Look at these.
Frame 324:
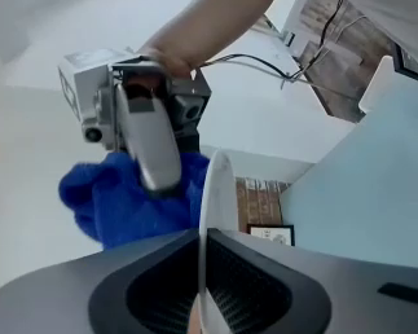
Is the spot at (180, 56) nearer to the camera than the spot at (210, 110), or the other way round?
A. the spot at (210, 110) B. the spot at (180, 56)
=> B. the spot at (180, 56)
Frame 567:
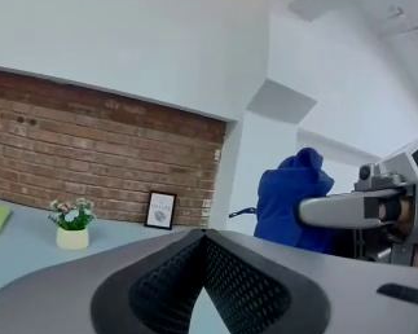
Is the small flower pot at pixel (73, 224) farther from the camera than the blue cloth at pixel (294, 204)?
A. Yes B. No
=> A. Yes
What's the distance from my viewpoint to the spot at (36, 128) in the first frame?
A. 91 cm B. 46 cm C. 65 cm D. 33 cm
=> C. 65 cm
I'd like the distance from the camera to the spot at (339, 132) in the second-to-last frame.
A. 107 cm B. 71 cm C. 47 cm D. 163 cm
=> A. 107 cm
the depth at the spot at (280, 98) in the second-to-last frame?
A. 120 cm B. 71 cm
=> A. 120 cm
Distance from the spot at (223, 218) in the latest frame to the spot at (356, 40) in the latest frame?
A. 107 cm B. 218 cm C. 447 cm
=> B. 218 cm
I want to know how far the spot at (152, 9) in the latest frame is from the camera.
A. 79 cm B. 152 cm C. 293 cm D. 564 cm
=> A. 79 cm
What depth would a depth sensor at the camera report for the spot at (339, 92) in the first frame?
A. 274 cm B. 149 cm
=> B. 149 cm
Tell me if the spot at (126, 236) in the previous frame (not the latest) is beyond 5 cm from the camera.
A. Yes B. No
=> A. Yes
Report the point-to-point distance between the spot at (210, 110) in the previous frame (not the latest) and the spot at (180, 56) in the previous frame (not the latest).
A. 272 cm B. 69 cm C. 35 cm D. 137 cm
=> B. 69 cm
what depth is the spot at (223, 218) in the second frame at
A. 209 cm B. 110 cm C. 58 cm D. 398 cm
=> B. 110 cm
